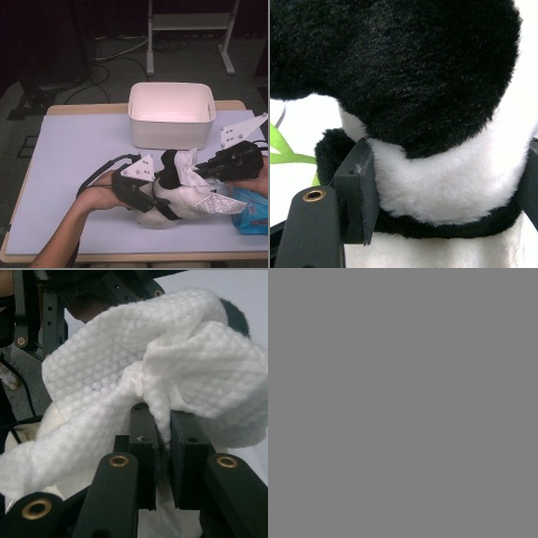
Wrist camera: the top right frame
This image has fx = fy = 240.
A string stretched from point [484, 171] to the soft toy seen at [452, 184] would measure 1.2 cm.
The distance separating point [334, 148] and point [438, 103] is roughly 5.2 cm.
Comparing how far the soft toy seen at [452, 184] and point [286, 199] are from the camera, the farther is point [286, 199].
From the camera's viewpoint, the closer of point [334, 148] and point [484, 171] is point [484, 171].
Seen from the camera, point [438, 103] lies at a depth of 8.2 cm.
